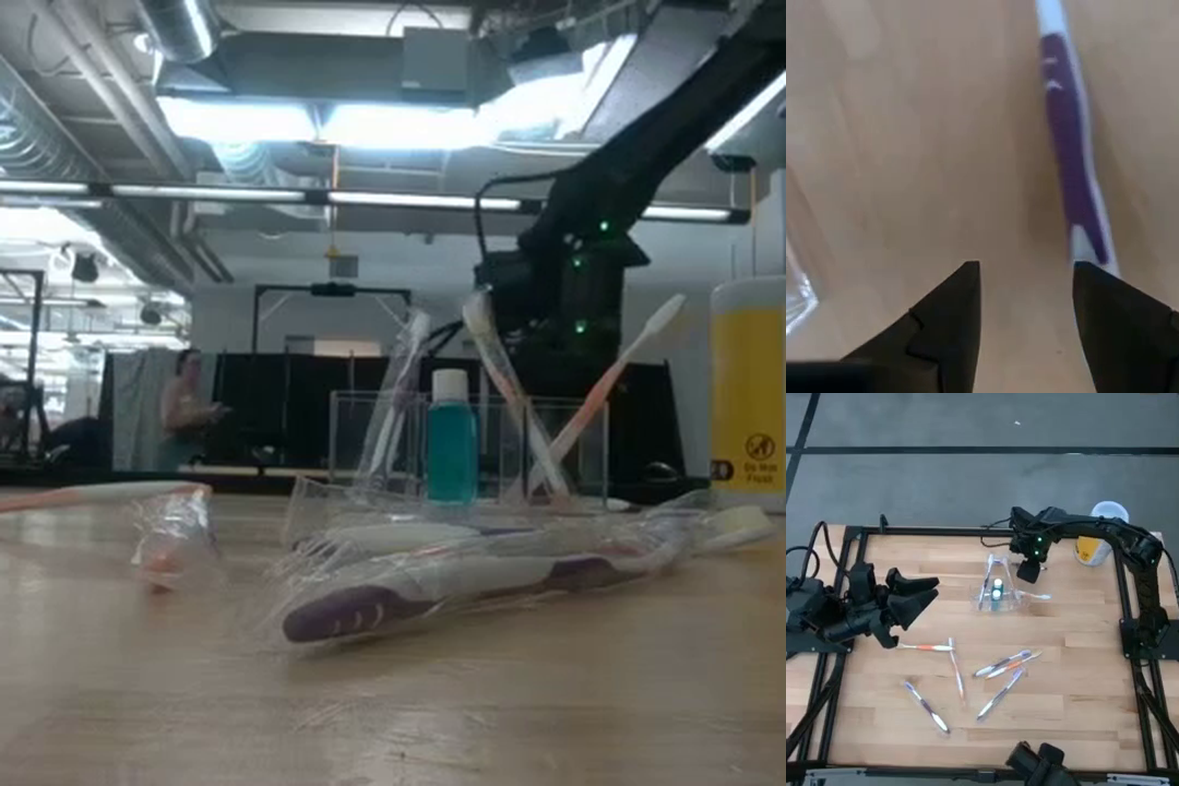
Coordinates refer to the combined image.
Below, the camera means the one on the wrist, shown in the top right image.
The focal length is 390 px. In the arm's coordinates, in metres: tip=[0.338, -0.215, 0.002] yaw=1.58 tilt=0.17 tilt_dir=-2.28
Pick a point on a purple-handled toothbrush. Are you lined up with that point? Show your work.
Purple-handled toothbrush: pixel (1072, 168)
Going straight down, the gripper lands at: (1034, 266)
Gap right in the image ≈ 0.010 m
Gap up in the image ≈ 0.030 m
Image right, in the arm's axes = (cos(yaw), sin(yaw)) = (cos(1.58), sin(1.58)) = (-0.009, 1.000)
Image up, in the arm's axes = (-sin(yaw), cos(yaw)) = (-1.000, -0.009)
Move = gap right × image right + gap up × image up = 0.010 × (-0.009, 1.000) + 0.030 × (-1.000, -0.009) = (-0.030, 0.010) m
New position = tip + move = (0.338, -0.215) + (-0.030, 0.010) = (0.308, -0.205) m
Distance to move = √((-0.030)² + 0.010²) = 0.032 m
Lined up (within 0.02 m)? 0.032 ≥ 0.02, so no
